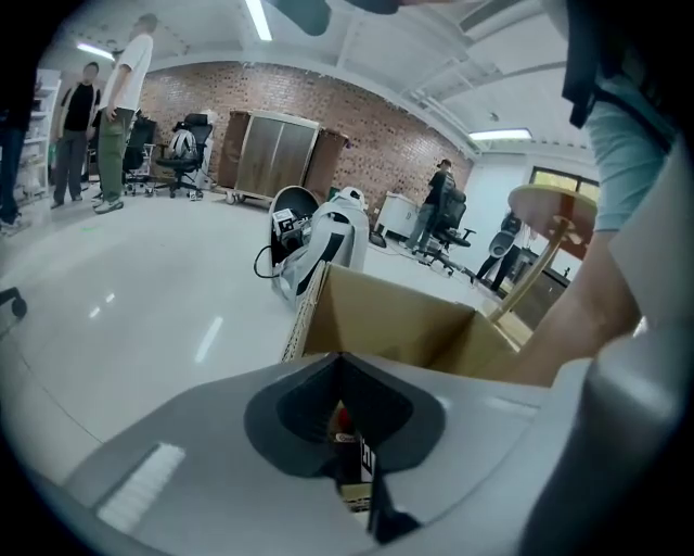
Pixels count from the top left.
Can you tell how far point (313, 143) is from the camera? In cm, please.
143 cm

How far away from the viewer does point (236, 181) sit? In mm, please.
1464 mm

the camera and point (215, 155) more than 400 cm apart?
No

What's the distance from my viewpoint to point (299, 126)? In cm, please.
131 cm

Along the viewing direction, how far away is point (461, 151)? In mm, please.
2739 mm

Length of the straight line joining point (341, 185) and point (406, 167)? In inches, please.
53 in

